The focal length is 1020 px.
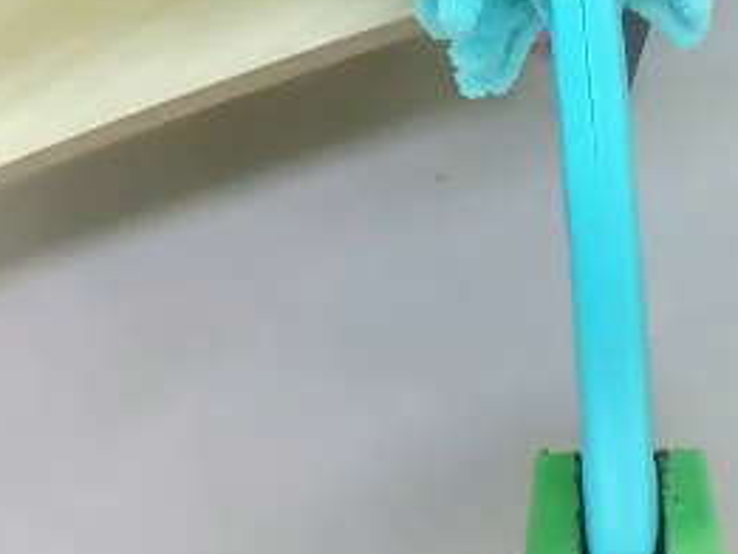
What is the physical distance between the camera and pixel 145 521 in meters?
0.400

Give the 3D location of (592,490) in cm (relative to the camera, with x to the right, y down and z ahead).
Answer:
(2.7, 2.7, 12.5)

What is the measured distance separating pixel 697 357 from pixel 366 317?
0.417 feet

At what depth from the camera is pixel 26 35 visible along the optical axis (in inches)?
9.68

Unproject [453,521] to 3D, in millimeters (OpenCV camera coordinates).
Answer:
(30, 93, 382)

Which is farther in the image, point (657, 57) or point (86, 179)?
point (86, 179)

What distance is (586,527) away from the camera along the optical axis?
12.5 cm

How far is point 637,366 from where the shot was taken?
0.414ft

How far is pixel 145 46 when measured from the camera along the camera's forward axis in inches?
9.46

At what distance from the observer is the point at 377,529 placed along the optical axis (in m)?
0.387

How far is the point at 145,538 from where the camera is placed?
15.74 inches

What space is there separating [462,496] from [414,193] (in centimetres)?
11.7

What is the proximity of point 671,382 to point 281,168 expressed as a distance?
0.564 feet

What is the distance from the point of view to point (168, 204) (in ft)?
1.332

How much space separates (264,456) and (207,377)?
0.124ft

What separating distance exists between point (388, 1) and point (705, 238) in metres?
0.195

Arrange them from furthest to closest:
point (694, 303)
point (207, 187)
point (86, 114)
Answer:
point (207, 187)
point (694, 303)
point (86, 114)

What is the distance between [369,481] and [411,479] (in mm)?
16

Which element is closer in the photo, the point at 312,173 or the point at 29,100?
the point at 29,100

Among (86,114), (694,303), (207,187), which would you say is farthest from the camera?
(207,187)

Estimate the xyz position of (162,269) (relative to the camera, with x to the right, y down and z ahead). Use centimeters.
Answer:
(-8.3, -0.2, 40.5)

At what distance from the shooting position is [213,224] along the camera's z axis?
402 mm

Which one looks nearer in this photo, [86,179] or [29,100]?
[29,100]
